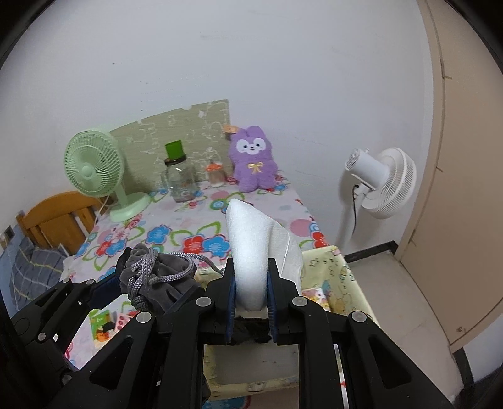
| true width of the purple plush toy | 12.1 centimetres |
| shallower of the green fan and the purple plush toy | the green fan |
